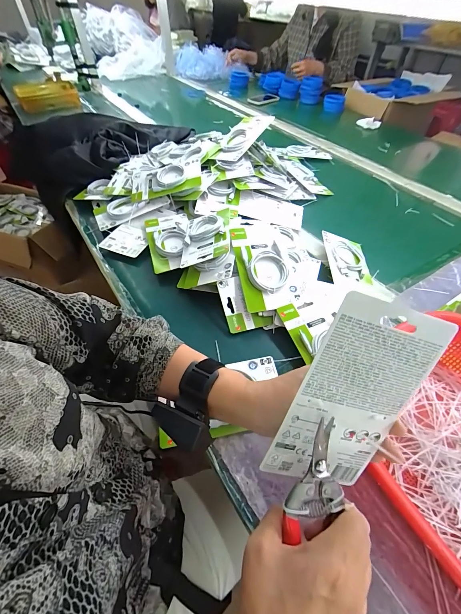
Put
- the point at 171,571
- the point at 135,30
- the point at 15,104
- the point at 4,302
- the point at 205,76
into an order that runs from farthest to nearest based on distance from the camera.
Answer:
1. the point at 135,30
2. the point at 205,76
3. the point at 15,104
4. the point at 171,571
5. the point at 4,302

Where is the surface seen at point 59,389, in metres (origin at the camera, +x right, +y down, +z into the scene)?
(-0.131, 0.064, 0.211)

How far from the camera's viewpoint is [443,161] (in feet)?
4.830

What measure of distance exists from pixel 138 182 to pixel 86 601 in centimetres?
74.9

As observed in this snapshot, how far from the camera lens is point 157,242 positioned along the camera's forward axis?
60.1 centimetres

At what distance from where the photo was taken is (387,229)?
761mm

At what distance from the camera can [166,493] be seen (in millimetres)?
398

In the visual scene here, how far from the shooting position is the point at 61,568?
16.8 cm

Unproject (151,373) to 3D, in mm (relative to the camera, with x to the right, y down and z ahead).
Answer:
(-89, 75, 311)

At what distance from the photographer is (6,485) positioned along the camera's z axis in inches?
6.33

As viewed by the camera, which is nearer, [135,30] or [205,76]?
[205,76]

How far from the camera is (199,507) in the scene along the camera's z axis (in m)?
0.456

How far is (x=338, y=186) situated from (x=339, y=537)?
85.9 cm

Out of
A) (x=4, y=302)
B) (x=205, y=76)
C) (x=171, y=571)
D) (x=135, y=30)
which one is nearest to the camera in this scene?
(x=4, y=302)

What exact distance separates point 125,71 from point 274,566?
2.240 m

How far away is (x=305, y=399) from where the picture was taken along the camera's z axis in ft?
0.740

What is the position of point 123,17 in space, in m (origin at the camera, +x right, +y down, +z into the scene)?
(-0.737, -1.988, 1.890)

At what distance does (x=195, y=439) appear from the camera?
0.898 feet

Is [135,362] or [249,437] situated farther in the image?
[249,437]

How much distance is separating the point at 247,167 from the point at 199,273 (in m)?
0.340

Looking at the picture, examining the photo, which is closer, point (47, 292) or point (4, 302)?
point (4, 302)

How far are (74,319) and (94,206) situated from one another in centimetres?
55.7

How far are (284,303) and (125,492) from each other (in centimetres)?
34.2
